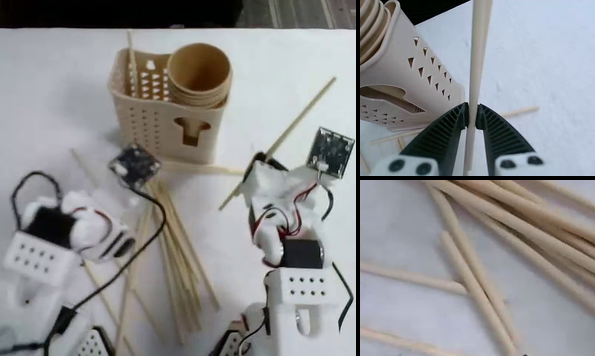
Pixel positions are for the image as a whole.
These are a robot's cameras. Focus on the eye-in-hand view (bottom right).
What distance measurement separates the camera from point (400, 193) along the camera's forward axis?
0.654 feet

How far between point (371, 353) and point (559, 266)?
0.114m

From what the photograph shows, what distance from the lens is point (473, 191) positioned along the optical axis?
20.1 centimetres

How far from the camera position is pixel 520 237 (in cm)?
20.2

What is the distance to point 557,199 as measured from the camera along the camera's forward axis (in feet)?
0.661

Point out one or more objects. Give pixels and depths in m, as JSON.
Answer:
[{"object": "loose chopsticks", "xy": [510, 218], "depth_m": 0.198}]

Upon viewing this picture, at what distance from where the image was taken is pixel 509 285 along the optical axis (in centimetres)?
20.0

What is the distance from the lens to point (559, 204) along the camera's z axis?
202 mm

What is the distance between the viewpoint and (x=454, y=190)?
0.647 feet

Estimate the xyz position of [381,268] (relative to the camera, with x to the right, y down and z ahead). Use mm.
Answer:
(-53, 0, 198)

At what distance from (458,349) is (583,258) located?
8.1cm

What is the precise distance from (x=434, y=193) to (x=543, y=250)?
0.065 meters

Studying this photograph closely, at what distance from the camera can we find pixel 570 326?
0.201 metres

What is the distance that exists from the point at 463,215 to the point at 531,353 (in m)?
0.083

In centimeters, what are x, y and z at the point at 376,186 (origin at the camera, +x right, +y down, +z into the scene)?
(-5.5, -4.5, 20.0)
